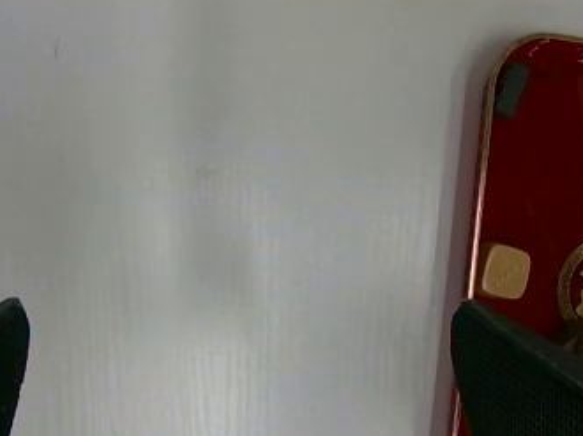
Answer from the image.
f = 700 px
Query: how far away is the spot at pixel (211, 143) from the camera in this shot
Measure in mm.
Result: 319 mm
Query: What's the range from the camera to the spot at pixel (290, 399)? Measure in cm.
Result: 32.7 cm
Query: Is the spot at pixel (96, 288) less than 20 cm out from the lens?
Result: no
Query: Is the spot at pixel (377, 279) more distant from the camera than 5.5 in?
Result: yes
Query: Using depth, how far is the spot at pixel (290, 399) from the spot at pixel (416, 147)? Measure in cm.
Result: 13.6 cm
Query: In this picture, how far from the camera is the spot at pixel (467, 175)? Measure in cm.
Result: 34.7 cm
